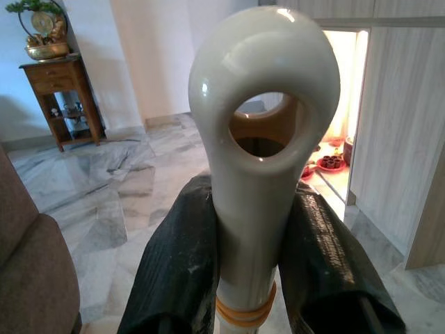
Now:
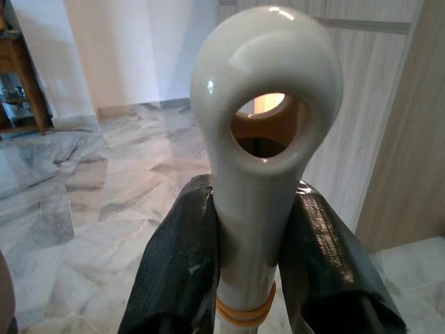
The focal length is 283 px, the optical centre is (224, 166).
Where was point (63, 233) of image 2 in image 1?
[117, 237]
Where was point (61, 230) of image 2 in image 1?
[116, 234]
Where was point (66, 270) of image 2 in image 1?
[121, 271]
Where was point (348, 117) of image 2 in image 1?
[402, 119]
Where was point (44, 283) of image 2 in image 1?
[103, 283]
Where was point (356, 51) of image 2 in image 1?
[410, 48]
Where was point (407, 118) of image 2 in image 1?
out of view
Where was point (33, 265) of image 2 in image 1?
[92, 266]
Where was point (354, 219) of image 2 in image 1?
[412, 228]
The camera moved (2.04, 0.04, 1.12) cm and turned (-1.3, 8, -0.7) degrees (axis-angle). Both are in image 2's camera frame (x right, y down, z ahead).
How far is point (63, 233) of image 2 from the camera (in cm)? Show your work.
Same point in image 1: (117, 237)
Lens distortion: small
Corrected for the turn = (117, 237) rotated by (1.3, -8, 0.7) degrees = (69, 233)
Shift in x = 69 - 63 = 6 px, too small to triangulate
Depth ≈ 117.5 cm
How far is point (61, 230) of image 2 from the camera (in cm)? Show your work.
Same point in image 1: (116, 234)
Lens distortion: small
Corrected for the turn = (116, 234) rotated by (1.3, -8, 0.7) degrees = (68, 230)
Shift in x = 68 - 61 = 7 px, too small to triangulate
Depth ≈ 118.8 cm
